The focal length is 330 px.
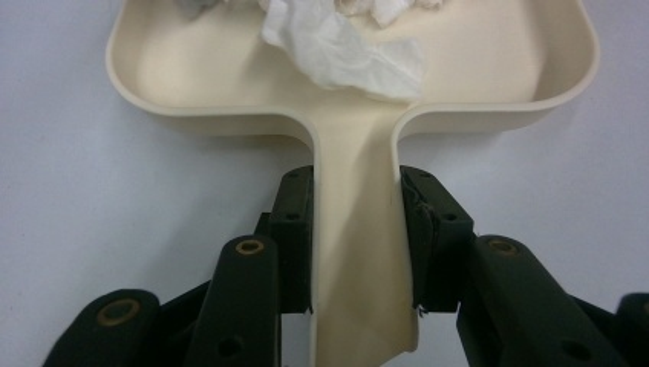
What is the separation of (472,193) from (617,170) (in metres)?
0.06

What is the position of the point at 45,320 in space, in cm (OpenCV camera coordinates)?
(-11.4, 5.6, 13.5)

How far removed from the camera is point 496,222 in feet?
0.45

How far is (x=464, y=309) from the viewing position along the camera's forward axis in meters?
0.07

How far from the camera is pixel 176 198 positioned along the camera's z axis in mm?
143

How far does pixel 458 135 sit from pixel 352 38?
64 millimetres

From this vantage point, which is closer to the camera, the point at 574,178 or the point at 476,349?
the point at 476,349

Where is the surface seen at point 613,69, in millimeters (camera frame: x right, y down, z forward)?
(131, -52, 150)

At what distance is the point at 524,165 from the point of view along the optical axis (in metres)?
0.14

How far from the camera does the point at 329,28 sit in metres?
0.12

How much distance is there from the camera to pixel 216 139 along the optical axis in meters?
0.15

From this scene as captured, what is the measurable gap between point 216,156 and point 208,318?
106 millimetres

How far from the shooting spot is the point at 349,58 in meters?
0.11

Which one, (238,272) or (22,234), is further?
(22,234)

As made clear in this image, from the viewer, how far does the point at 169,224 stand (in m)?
0.14

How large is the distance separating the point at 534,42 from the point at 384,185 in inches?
3.95

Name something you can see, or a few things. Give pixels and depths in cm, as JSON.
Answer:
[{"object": "cream plastic dustpan", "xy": [490, 69], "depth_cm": 13.8}]
